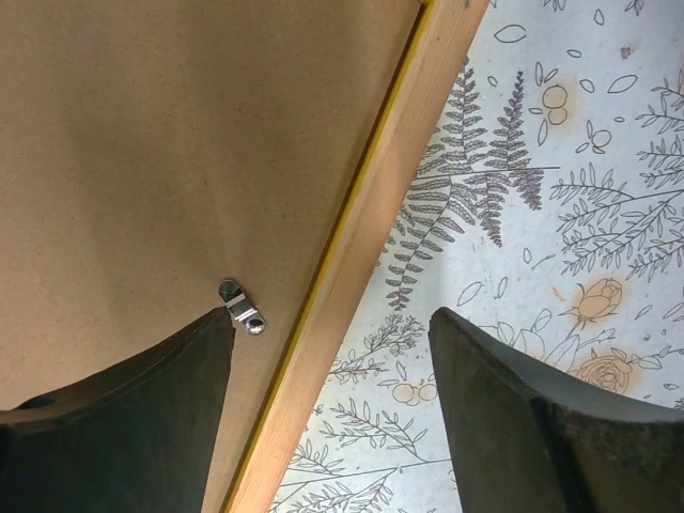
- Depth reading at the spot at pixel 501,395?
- approx. 8.5 cm
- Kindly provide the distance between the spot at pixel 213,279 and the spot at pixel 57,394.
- approx. 8.2 cm
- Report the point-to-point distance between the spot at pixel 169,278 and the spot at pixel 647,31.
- approx. 18.2 cm
